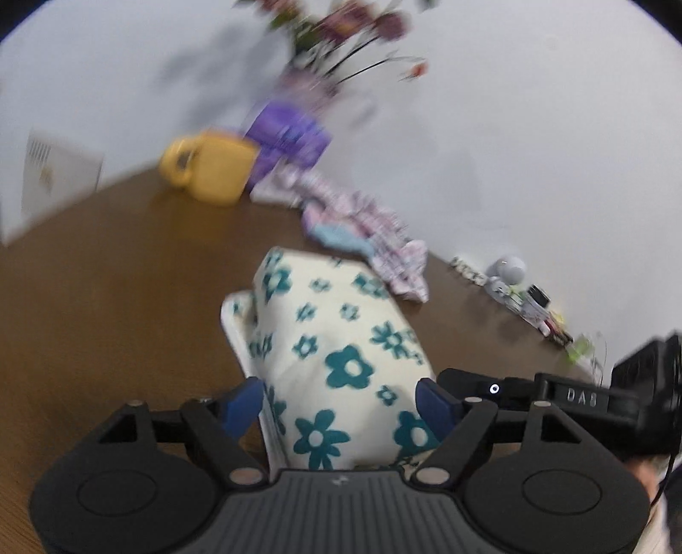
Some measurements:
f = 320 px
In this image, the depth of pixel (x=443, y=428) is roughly 11.2 centimetres.
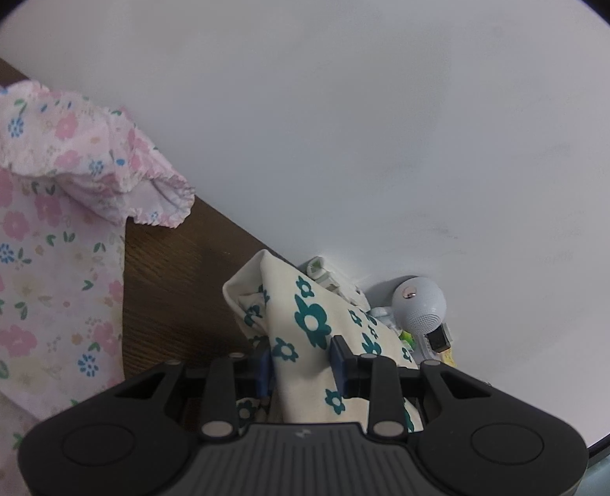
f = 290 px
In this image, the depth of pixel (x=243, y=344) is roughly 20.5 centimetres.
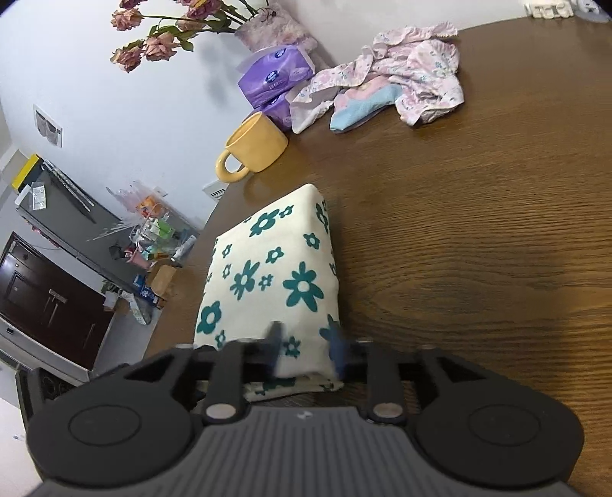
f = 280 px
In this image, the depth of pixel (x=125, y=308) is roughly 309.3 centimetres.
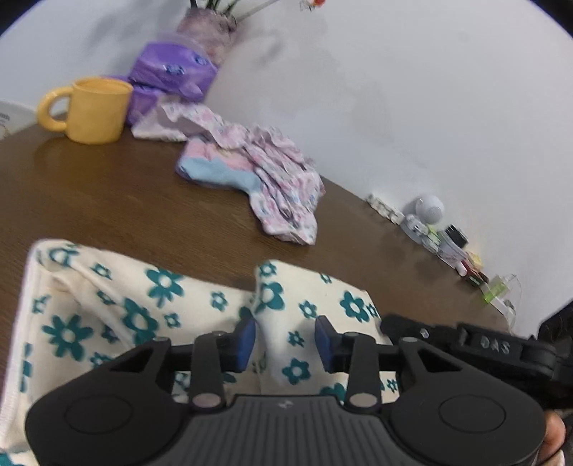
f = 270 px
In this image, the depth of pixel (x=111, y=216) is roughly 20.8 centimetres.
